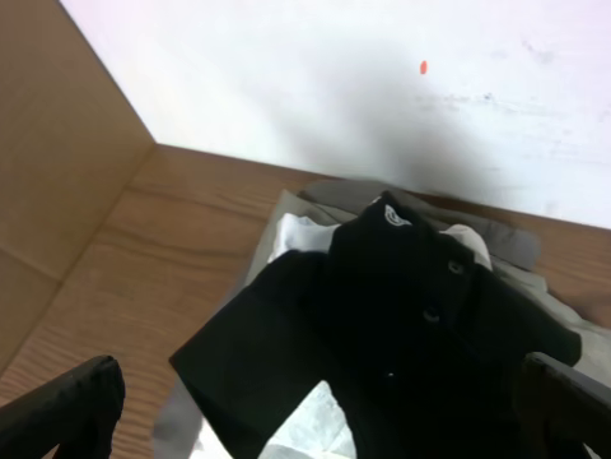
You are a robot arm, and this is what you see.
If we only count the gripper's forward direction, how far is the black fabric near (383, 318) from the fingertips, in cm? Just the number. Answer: 13.0
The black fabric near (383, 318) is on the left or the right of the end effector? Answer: right
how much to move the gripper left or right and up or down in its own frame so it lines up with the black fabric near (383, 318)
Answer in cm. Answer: right by 3.9 and down by 8.5
